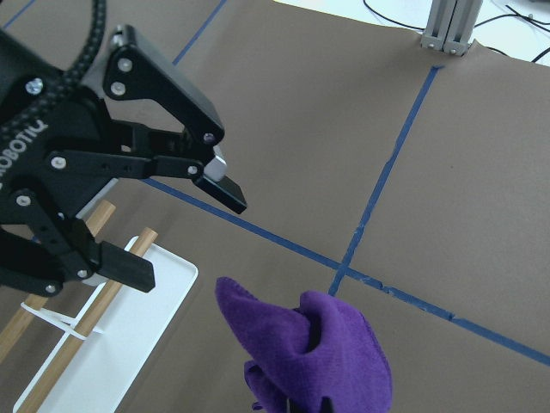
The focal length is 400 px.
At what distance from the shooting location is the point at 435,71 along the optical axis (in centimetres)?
59.2

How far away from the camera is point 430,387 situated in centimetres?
40.9

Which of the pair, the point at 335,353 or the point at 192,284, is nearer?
the point at 335,353

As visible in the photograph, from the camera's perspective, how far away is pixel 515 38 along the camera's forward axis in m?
0.725

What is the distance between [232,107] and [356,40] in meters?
0.231

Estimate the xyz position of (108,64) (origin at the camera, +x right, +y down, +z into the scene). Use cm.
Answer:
(-7.6, -6.4, 18.2)

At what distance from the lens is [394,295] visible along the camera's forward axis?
45.6cm

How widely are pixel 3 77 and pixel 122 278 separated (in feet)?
0.431

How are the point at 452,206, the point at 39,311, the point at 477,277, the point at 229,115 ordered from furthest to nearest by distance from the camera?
the point at 229,115
the point at 452,206
the point at 477,277
the point at 39,311

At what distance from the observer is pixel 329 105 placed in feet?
1.941

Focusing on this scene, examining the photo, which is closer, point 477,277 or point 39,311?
point 39,311

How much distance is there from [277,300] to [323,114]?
0.282m

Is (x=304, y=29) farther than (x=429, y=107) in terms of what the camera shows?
Yes

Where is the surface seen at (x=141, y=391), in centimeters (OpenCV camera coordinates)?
(-15.2, 21.0, 44.7)

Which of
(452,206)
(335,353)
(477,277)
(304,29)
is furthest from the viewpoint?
(304,29)

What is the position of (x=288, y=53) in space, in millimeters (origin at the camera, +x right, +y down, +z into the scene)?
(20, -248, 652)

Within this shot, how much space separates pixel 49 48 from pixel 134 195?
401 millimetres

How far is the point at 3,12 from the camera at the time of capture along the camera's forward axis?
0.821 metres

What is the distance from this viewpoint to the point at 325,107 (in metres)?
0.591

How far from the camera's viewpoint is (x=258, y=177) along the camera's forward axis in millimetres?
553

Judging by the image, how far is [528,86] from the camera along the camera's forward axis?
21.94 inches

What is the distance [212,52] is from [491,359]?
1.962ft

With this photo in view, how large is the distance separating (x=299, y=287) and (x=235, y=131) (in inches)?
10.14
